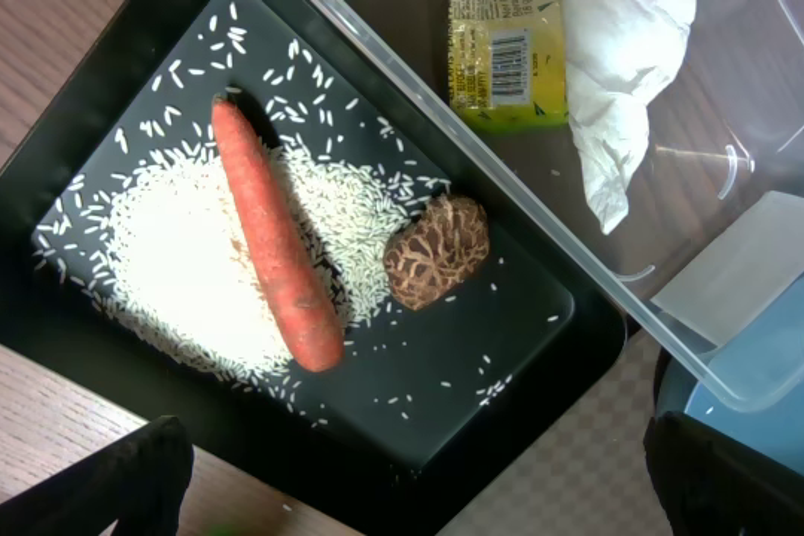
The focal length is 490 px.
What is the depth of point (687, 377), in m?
0.32
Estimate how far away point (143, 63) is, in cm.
20.4
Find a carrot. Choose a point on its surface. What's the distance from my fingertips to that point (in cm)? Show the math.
Where the fingertips would meet: at (415, 439), depth: about 9.5 cm
Carrot: at (276, 237), depth: about 22.2 cm
Ahead = object depth - fingertip depth = 22.2 - 9.5 = 12.7 cm
Right of the fingertips: about -6.5 cm
Down from the fingertips: about -4.8 cm
Distance = sqrt(ahead^2 + right^2 + down^2) = sqrt(12.7^2 + (-6.5)^2 + (-4.8)^2) = 15.1 cm
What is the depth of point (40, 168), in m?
0.20
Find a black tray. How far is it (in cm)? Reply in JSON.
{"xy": [30, 298], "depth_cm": 22.7}
